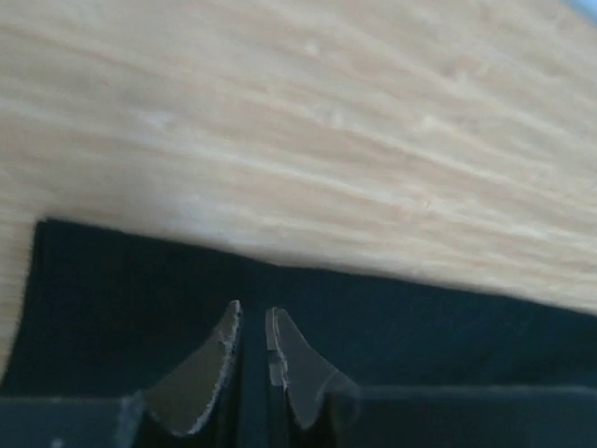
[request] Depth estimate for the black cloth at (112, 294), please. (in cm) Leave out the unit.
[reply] 15.4
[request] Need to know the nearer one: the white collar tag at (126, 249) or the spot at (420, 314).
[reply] not in this picture
